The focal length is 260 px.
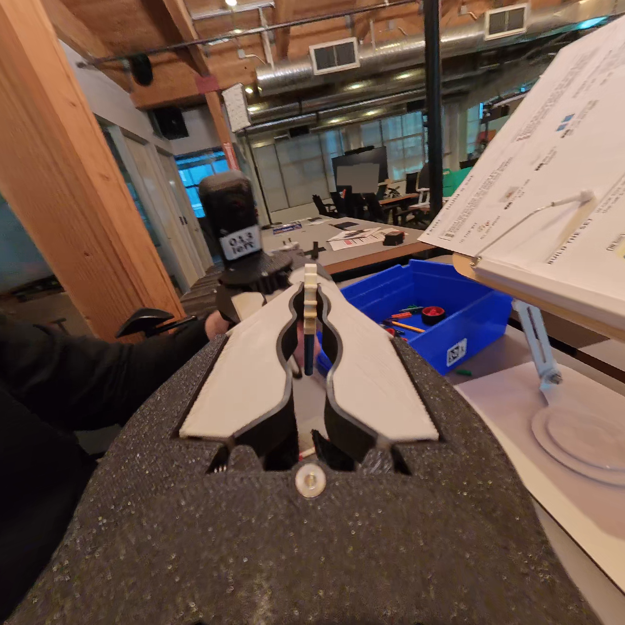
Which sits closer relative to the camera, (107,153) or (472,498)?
(472,498)

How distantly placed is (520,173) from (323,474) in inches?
15.13

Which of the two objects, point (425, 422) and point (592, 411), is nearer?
point (425, 422)

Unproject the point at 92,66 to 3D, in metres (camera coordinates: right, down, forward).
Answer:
(-2.789, -3.124, 3.331)

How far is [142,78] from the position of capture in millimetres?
3962

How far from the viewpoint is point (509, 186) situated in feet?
0.98

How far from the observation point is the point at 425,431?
6.4cm

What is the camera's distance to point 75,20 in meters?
2.97

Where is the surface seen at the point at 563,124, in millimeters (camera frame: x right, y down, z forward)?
(262, -196, 273)

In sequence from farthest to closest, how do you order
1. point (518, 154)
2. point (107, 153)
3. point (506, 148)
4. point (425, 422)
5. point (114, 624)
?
point (107, 153), point (506, 148), point (518, 154), point (425, 422), point (114, 624)

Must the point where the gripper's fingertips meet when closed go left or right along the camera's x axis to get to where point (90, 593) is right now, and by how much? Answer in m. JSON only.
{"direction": "left", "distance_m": 0.033}

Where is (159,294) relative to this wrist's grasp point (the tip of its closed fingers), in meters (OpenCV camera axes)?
(-0.429, -0.036, 0.580)

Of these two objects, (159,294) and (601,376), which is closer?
(601,376)

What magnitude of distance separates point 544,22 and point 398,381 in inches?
277.90

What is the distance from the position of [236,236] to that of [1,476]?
294 millimetres

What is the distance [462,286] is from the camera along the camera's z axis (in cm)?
47.4

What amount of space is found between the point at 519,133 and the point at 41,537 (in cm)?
66.7

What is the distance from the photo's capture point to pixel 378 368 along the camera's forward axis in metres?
0.08

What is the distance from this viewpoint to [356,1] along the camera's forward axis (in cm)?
381.4

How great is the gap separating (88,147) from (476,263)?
2.662ft

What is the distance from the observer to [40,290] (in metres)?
2.36

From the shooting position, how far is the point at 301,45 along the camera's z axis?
420.9 centimetres

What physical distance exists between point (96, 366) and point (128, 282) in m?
0.37

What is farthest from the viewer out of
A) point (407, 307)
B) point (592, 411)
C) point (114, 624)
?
point (407, 307)

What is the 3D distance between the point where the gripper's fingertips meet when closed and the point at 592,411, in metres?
0.34

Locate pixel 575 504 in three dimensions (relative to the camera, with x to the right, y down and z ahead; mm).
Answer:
(215, 157, 215)

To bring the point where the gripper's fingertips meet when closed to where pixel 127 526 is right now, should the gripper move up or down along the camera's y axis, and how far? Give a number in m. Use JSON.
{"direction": "down", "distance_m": 0.052}
